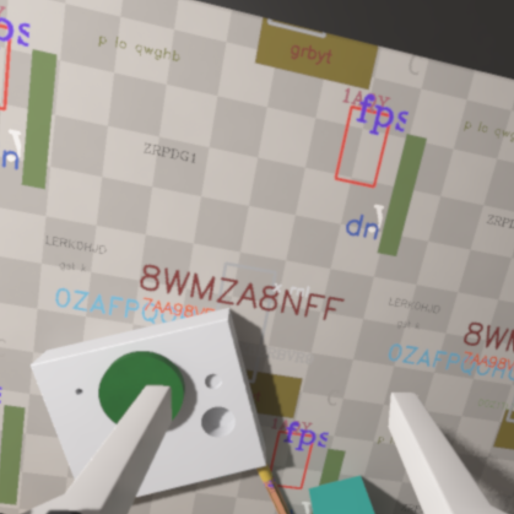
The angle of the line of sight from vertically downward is 11 degrees.
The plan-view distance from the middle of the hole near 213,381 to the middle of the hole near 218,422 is 1 inch.
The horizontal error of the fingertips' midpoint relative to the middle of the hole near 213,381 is 2 inches.
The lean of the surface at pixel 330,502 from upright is 0 degrees.
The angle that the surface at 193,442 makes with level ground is 0 degrees.
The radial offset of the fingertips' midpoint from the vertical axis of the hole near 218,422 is 3 inches.
